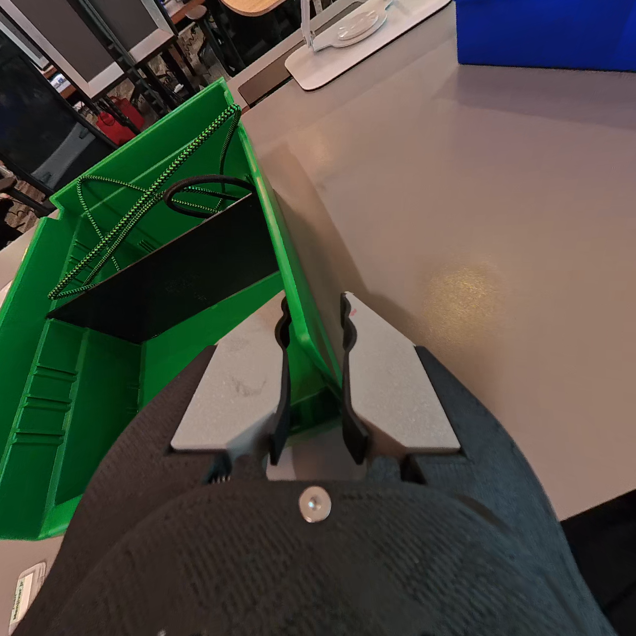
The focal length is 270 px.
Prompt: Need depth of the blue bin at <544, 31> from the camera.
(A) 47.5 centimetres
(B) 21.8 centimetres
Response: (B)

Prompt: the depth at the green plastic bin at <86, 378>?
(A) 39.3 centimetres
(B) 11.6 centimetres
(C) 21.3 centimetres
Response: (C)

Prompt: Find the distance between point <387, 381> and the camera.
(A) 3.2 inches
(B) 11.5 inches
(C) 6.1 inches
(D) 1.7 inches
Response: (A)

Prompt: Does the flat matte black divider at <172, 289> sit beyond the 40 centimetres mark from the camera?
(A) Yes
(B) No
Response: (B)

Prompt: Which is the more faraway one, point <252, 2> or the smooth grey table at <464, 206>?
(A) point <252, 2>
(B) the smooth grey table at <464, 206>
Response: (A)

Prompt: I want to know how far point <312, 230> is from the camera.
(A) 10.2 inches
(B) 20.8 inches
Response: (A)

